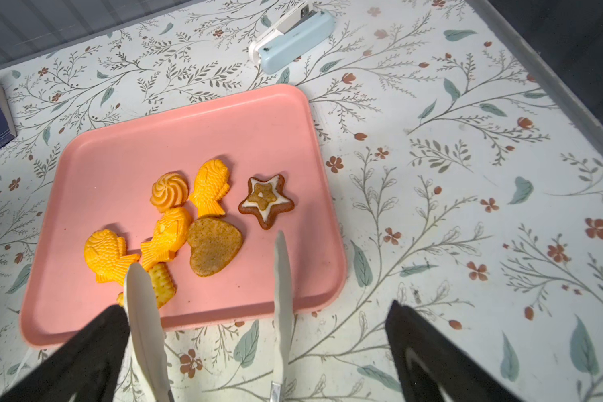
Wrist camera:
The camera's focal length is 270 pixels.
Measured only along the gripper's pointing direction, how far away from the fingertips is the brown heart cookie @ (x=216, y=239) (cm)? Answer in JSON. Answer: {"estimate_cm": 12.7}
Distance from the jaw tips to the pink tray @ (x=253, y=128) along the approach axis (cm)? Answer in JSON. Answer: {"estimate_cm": 22.6}
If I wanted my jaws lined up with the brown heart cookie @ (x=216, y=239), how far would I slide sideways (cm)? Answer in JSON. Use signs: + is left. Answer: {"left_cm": 4.3}
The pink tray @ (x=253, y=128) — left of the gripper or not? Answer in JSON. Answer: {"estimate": true}
